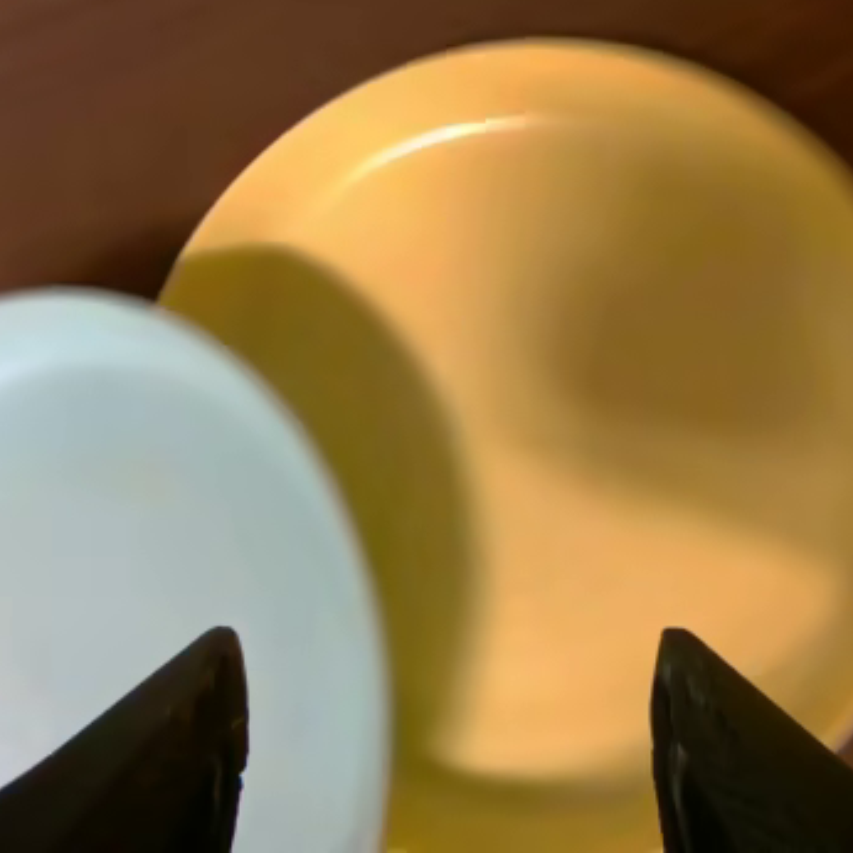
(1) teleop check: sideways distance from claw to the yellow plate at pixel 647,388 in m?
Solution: right 0.049 m
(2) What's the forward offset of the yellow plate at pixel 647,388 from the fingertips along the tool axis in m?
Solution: 0.106 m
